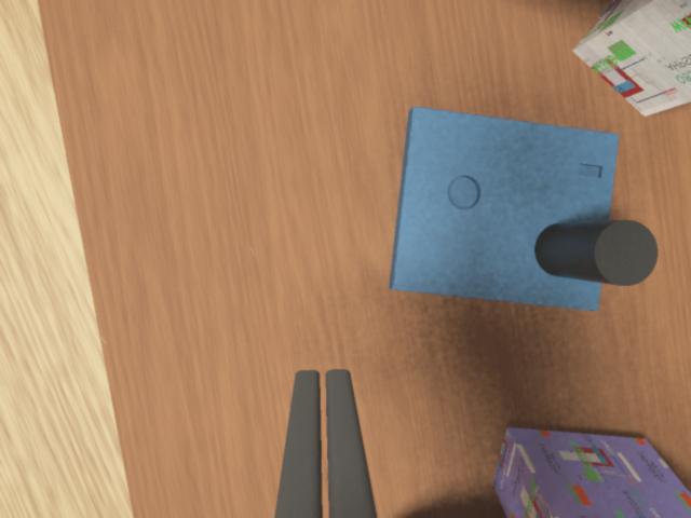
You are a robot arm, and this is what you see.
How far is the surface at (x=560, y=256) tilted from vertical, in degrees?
0
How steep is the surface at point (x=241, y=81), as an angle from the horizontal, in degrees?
0
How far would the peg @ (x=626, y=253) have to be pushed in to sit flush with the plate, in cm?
6.3
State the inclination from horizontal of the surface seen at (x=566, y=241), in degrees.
90
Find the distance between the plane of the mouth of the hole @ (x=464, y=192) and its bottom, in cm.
0.6
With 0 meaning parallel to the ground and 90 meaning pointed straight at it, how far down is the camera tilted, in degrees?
84
